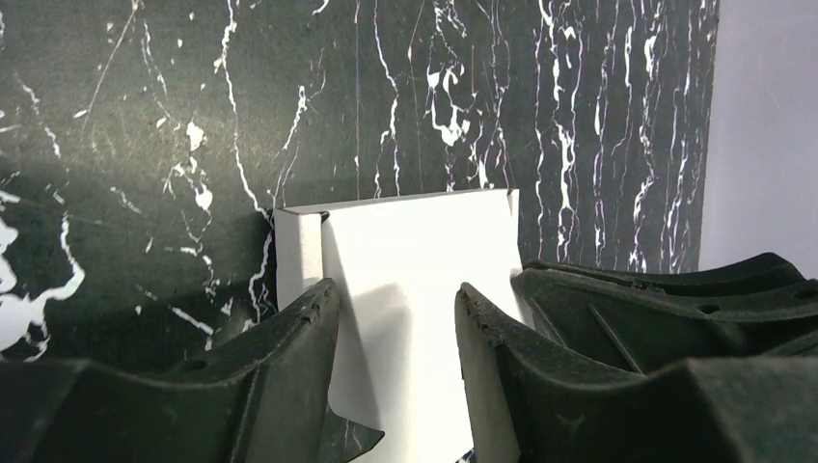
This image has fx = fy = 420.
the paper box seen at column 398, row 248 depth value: 17 cm
